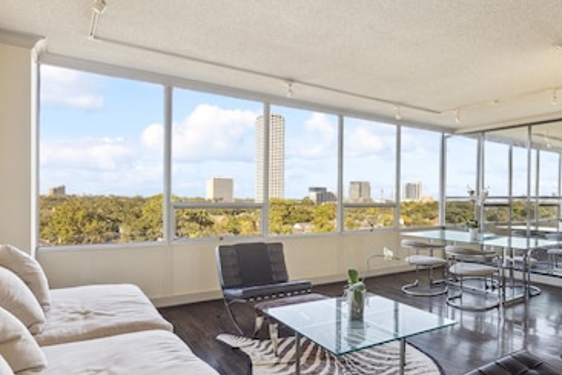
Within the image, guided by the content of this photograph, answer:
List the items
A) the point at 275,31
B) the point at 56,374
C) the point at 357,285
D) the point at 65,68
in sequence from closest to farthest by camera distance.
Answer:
the point at 56,374 → the point at 357,285 → the point at 275,31 → the point at 65,68

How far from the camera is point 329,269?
612 cm

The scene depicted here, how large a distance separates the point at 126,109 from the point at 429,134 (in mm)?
5011

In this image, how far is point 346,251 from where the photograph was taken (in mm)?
6290

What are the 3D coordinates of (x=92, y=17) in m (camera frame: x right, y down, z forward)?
(-1.40, -1.29, 3.53)

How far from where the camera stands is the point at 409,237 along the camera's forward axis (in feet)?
20.9

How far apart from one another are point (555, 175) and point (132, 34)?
244 inches

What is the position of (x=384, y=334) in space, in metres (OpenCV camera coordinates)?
(0.65, 0.92, 2.43)

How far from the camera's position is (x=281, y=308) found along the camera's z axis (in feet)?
10.4

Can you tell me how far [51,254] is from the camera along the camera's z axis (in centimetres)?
451

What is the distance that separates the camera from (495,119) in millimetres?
6423

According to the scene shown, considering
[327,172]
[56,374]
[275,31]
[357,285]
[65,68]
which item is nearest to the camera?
[56,374]

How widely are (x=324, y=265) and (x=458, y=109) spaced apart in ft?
10.2

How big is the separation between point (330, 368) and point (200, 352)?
44.7 inches

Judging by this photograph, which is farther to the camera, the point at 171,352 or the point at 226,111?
the point at 226,111

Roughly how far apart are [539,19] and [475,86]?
1.96 meters

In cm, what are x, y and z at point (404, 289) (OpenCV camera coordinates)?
(174, 143, 543)

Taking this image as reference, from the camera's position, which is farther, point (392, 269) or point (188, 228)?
point (392, 269)

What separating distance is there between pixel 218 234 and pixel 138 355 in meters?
3.20

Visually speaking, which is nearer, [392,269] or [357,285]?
[357,285]

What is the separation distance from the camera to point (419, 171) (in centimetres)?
716

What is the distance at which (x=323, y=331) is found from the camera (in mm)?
2576

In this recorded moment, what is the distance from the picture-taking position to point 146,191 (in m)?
5.01
